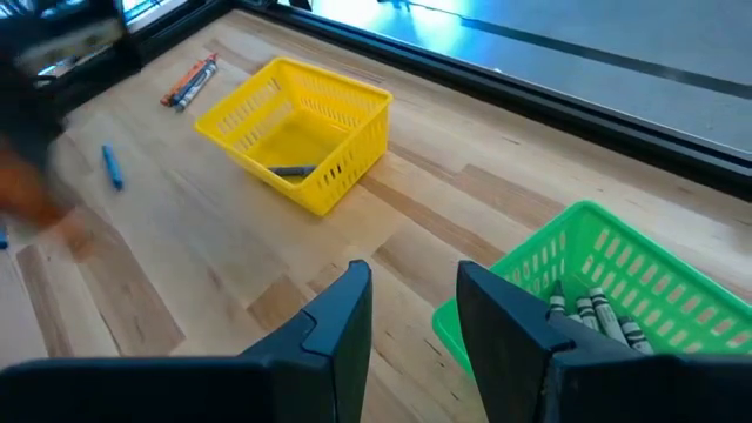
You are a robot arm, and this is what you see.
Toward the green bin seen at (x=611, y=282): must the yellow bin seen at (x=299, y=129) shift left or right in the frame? right
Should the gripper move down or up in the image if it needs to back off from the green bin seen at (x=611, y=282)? up
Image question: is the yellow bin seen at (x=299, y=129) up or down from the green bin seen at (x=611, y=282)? up
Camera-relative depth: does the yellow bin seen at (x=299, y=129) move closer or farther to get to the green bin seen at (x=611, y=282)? closer
